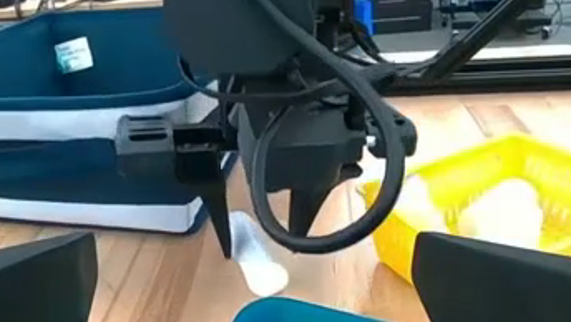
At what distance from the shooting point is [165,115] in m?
0.34

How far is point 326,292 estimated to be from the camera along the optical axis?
354mm

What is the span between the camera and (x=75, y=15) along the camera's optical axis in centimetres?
61.2

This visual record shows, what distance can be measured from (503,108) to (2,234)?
1.709 ft

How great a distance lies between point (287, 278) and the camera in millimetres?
369

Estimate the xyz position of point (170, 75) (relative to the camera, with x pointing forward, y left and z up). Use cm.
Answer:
(62.6, 13.8, 10.1)

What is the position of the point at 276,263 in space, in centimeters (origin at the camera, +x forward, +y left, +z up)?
(38.5, 0.8, -7.3)

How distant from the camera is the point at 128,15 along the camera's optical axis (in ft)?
2.00

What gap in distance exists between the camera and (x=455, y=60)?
0.65 metres

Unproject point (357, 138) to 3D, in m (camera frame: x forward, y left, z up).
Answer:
(0.282, -0.035, 0.011)

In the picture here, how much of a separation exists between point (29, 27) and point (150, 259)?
1.136 ft

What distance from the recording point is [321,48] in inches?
8.81

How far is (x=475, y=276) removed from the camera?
8.9cm

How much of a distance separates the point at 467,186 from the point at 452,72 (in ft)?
0.94

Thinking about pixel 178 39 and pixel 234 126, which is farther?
pixel 234 126

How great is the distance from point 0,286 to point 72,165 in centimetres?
33.1

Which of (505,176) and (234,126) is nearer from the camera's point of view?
(234,126)

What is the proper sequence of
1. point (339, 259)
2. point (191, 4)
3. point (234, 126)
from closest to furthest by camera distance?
1. point (191, 4)
2. point (234, 126)
3. point (339, 259)

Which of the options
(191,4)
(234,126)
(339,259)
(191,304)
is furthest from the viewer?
(339,259)

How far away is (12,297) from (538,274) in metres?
0.07

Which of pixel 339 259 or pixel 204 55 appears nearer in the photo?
pixel 204 55

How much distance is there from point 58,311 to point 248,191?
0.40 metres

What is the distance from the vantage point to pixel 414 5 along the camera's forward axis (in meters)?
3.68
